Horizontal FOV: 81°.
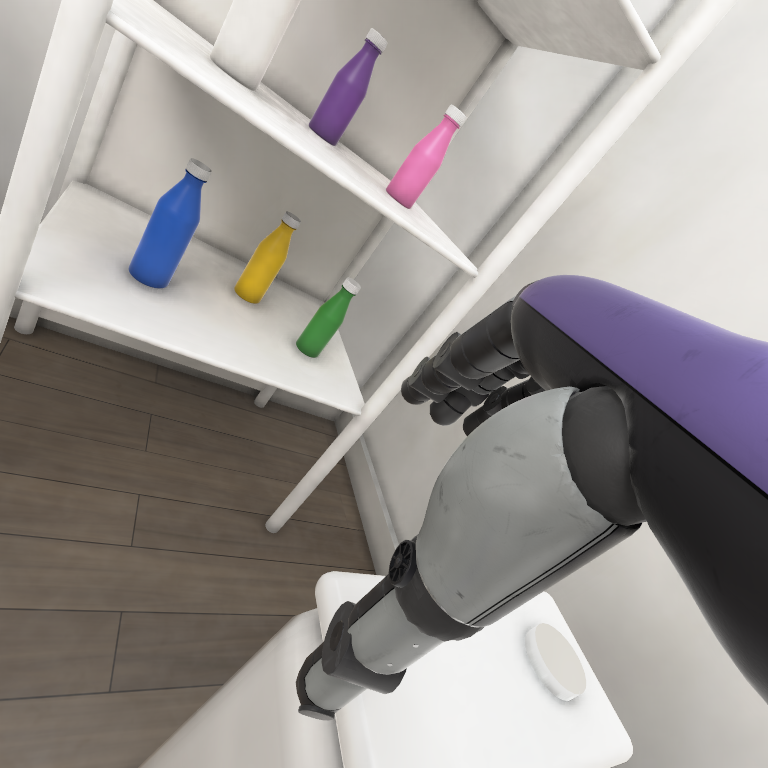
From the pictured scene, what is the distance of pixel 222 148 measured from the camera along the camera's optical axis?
3.013 ft

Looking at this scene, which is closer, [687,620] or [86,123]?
[687,620]

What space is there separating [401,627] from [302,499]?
2.877 ft

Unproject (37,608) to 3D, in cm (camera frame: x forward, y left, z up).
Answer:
(68.4, 53.0, -34.3)

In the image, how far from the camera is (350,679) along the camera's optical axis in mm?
187

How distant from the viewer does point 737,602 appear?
0.08 meters

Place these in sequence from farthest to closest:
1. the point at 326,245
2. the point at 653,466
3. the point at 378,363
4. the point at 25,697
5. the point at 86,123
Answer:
1. the point at 378,363
2. the point at 326,245
3. the point at 86,123
4. the point at 25,697
5. the point at 653,466

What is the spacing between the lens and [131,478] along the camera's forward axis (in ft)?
3.08

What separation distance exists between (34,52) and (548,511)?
114.2 centimetres

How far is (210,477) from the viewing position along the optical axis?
1065mm

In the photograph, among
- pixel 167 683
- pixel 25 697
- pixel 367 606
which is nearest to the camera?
pixel 367 606

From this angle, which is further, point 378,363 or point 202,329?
point 378,363

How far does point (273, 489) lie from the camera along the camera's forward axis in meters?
1.16

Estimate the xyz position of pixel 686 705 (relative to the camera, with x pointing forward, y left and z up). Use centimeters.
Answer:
(62.7, -42.4, -45.1)

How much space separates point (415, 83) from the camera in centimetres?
93.8

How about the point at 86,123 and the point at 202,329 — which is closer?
the point at 202,329

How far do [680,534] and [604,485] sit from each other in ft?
0.08

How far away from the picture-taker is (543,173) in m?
1.19

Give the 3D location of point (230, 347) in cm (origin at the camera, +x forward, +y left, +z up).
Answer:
(78.2, 26.9, 6.4)

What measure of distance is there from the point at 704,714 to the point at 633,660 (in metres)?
0.10

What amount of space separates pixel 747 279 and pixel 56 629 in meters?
1.23

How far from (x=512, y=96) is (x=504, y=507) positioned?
3.995ft

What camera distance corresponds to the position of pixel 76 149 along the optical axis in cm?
84.9
